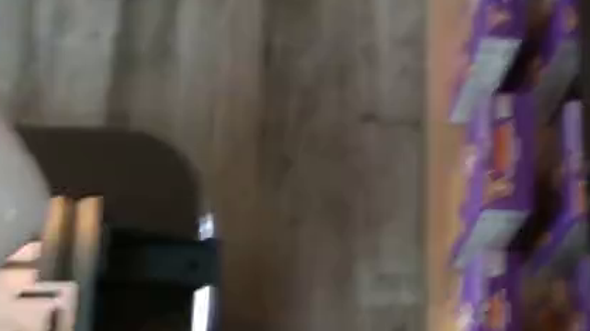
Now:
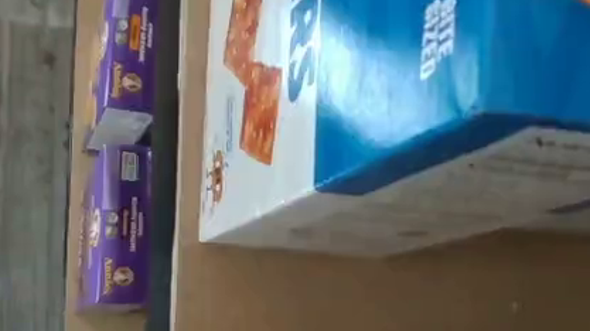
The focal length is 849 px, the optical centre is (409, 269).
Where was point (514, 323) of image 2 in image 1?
out of view
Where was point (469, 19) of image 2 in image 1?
out of view
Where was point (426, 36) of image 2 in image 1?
out of view
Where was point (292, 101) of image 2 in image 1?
out of view
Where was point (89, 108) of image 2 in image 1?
out of view
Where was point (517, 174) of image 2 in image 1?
out of view
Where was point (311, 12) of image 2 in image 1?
out of view
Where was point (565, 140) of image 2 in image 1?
out of view
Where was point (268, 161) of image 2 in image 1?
out of view
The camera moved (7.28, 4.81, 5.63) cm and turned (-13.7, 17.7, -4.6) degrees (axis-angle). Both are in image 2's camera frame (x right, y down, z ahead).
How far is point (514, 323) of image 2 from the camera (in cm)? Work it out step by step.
Same point in image 1: out of view, so can't triangulate
Depth by eye ≈ 37.7 cm
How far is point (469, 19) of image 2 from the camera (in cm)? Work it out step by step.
Same point in image 1: out of view, so can't triangulate
Depth by eye ≈ 13.5 cm
